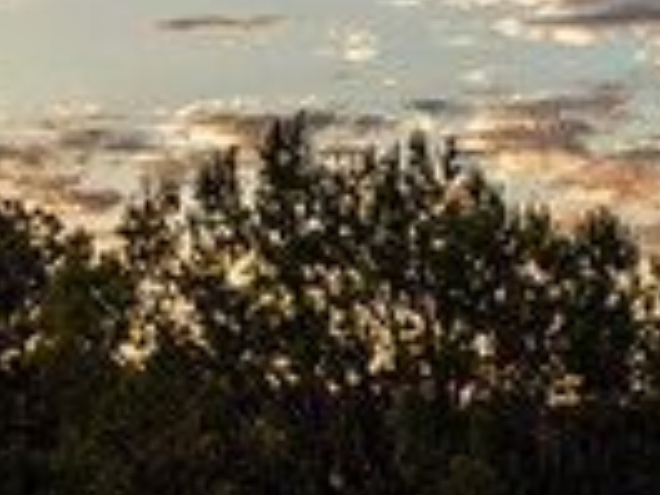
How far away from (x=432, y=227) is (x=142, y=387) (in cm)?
310

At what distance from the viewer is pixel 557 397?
2002cm

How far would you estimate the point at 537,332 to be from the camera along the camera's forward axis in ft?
65.9

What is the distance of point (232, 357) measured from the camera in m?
20.1

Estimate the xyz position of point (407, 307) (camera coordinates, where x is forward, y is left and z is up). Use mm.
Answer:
(20176, -647, -575)

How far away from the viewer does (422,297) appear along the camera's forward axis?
20101mm

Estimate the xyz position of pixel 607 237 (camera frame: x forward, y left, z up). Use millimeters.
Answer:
(20335, -2438, 91)

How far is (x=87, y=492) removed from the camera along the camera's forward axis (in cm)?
1938

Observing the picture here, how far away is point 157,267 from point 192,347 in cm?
102

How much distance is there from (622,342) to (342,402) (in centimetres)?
256

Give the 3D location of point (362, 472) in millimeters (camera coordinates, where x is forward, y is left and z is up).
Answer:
(19954, -234, -2140)

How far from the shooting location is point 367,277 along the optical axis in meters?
20.2

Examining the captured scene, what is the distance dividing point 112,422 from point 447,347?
125 inches

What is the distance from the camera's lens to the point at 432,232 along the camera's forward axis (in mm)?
20047

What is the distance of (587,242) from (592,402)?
159 centimetres

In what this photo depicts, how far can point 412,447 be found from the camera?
19610mm

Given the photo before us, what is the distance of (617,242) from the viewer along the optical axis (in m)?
20.4
